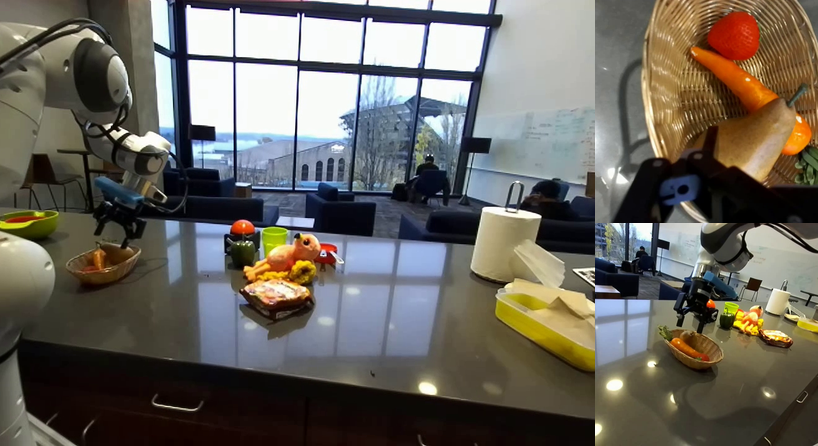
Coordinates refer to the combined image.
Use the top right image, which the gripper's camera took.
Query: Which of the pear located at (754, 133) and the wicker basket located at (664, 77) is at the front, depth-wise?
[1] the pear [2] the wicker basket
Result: 1
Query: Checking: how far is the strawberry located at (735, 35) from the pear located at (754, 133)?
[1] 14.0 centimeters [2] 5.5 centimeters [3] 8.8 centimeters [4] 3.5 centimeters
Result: 3
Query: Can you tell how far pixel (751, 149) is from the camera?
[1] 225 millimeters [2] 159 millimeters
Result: 2
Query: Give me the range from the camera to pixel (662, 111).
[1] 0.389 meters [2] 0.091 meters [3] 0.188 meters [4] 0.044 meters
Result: 3
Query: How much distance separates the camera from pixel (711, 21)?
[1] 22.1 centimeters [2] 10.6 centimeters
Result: 1
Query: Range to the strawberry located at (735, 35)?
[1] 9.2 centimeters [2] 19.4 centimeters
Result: 2
